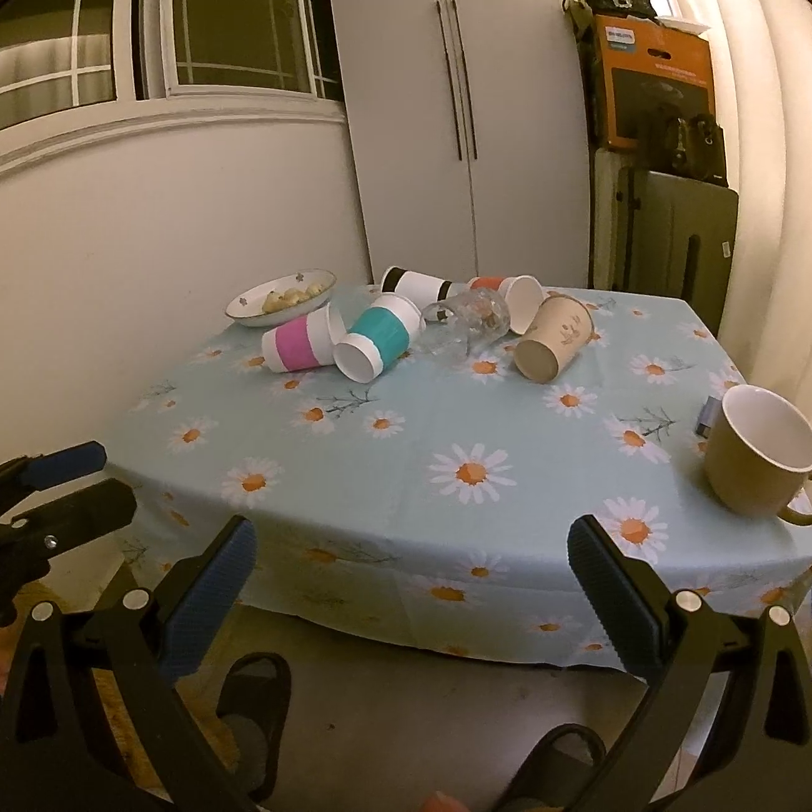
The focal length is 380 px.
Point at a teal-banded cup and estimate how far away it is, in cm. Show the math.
Position in the image: (387, 328)
Edges: (343, 372), (413, 302)
Apparent size = sqrt((413 - 343)^2 + (372 - 302)^2) = 99 px
Actual size ≈ 11.1 cm
Distance from the camera = focal length * actual size / apparent size = 380 * 11.1 / 99 = 42.6 cm
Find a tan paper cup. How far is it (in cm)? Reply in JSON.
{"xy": [561, 328], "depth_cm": 35.7}
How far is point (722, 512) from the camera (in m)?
0.215
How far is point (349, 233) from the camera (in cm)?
157.9
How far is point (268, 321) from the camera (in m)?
0.567
